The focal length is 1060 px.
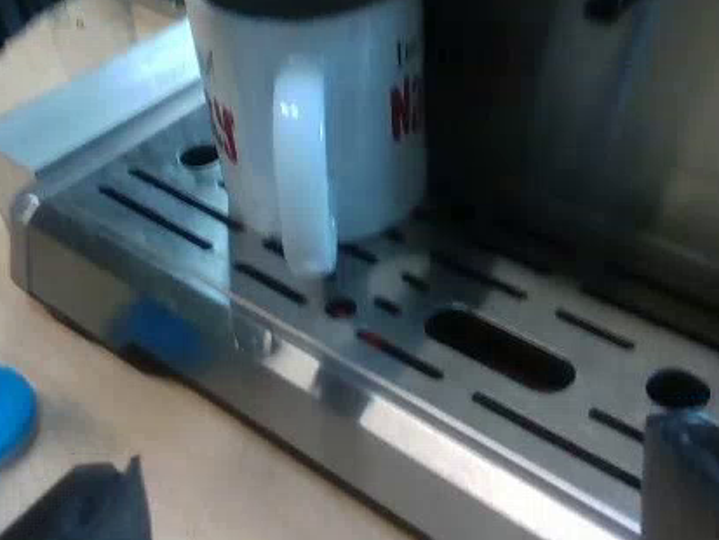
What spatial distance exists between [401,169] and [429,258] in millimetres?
34

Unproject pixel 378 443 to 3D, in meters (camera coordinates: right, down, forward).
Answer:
(0.006, 0.054, 0.333)

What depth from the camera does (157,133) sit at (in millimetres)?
462

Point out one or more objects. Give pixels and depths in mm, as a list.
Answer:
- mug (319,84): 332 mm
- tray (493,364): 358 mm

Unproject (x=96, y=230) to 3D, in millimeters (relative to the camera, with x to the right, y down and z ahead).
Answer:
(-102, -15, 413)

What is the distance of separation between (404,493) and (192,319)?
0.330 feet

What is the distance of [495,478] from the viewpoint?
312 mm

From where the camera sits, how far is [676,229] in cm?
37.0

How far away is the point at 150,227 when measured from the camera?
413 mm

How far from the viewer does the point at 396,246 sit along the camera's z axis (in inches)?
15.48

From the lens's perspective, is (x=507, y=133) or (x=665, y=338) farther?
(x=507, y=133)

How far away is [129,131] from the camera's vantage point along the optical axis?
1.556ft

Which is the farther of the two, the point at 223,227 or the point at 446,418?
the point at 223,227

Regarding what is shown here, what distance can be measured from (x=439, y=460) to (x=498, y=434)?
2.0cm

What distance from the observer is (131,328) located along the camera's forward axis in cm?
40.7

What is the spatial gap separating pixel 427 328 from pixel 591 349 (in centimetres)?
5.5

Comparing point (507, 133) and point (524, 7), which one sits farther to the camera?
point (507, 133)

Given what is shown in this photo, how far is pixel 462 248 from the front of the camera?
1.282 ft
